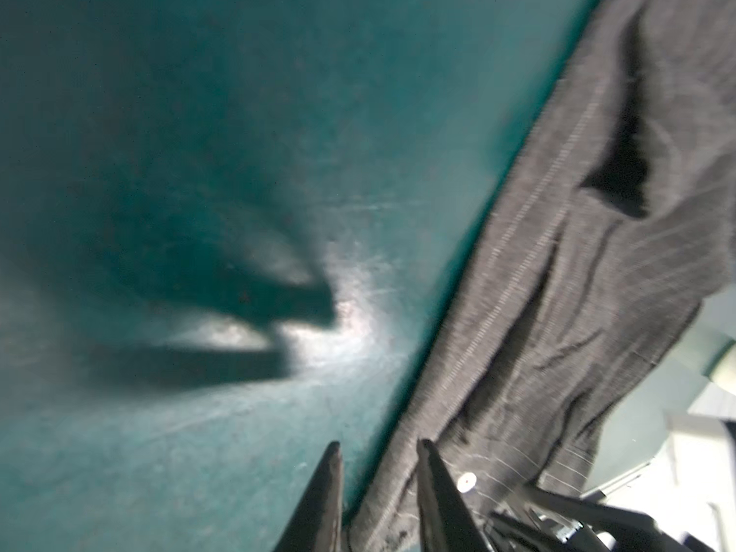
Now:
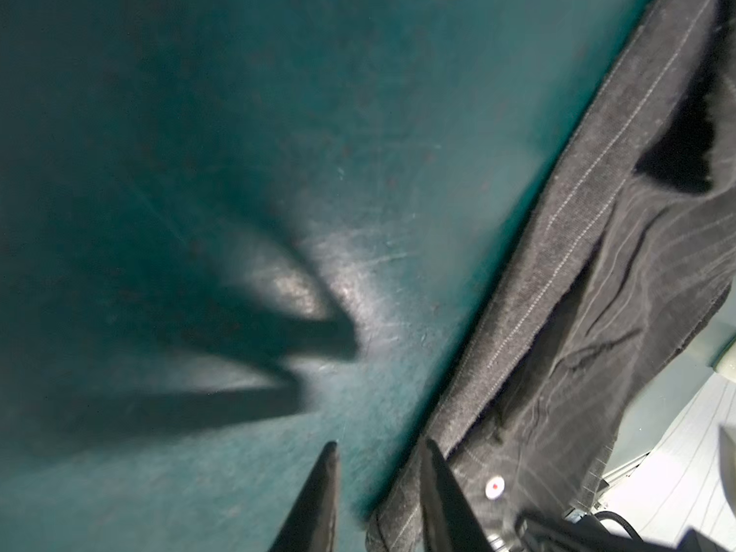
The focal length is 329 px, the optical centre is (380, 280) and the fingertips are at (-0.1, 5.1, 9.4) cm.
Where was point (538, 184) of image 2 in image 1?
[484, 212]
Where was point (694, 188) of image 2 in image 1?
[634, 214]
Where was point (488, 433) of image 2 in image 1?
[455, 434]
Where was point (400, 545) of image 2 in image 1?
out of view
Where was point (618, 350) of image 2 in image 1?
[585, 350]
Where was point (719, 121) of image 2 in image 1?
[649, 157]
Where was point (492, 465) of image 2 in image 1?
[461, 464]
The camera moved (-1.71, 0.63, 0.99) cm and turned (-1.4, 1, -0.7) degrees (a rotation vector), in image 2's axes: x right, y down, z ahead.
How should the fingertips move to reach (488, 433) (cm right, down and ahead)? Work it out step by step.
Same point in image 1: (455, 434)
Lens distortion: small
Corrected for the turn = (455, 434) rotated by (1.4, -1, 0.7) degrees = (446, 425)
Shift in x = 446 - 488 = -42 px
Pixels from centre = 446 - 380 = 66 px
Depth = (focal length * move right - pixels from centre * move ahead) / shift = (329 * (-1.71) - 66 * 0.99) / (-42) = (-562.59 - 65.34) / (-42) = -627.93 / (-42) = 15.0 cm
Right of the camera: about 5.0 cm
Down from the camera: about 6.5 cm
Offset = (right, down, depth) - fingertips = (5.0, 6.5, 15.0) - (-0.1, 5.1, 9.4) = (5.1, 1.4, 5.6) cm
Would the fingertips close on that exact spot? no
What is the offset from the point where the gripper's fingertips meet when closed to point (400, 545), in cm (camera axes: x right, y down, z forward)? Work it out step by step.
Same point in image 1: out of view, so can't triangulate
Estimated depth: about 13.5 cm
Right of the camera: about 0.9 cm
Down from the camera: about 10.2 cm
Offset = (right, down, depth) - fingertips = (0.9, 10.2, 13.5) - (-0.1, 5.1, 9.4) = (1.0, 5.1, 4.1) cm
Would the fingertips close on that exact spot? no
